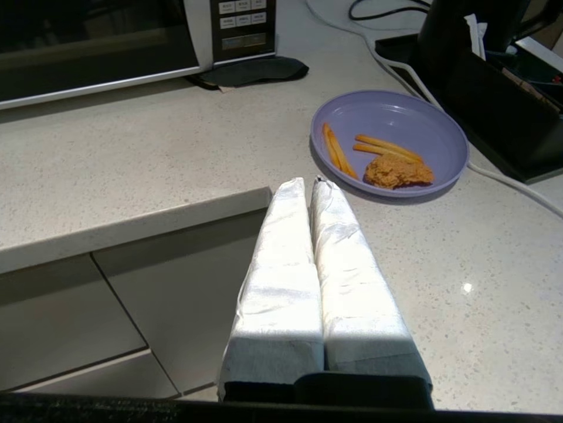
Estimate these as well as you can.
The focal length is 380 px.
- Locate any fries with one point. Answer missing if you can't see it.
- x=362, y=150
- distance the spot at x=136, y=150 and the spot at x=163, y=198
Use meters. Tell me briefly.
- The distance from the spot at x=136, y=150 to the spot at x=163, y=198 is 0.096 m.
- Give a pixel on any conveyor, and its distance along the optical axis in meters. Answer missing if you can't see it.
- missing
